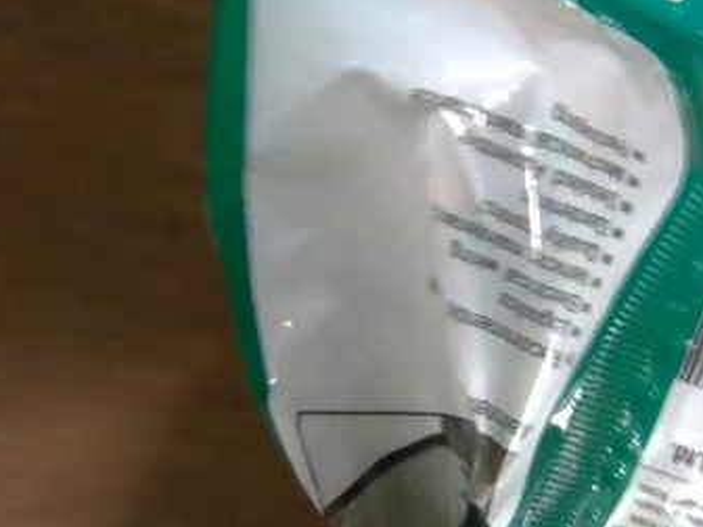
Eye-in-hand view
Operator: Find the distance between point (95, 93) and the camera. (in centimeters) A rough figure will do.
Robot: roughly 12cm
Operator: Point (201, 329) from point (97, 116), distance in centimeters? A rough figure will do.
Robot: roughly 4cm
Operator: Is the camera more than 20cm away from point (168, 513)? Yes or no?
Robot: no
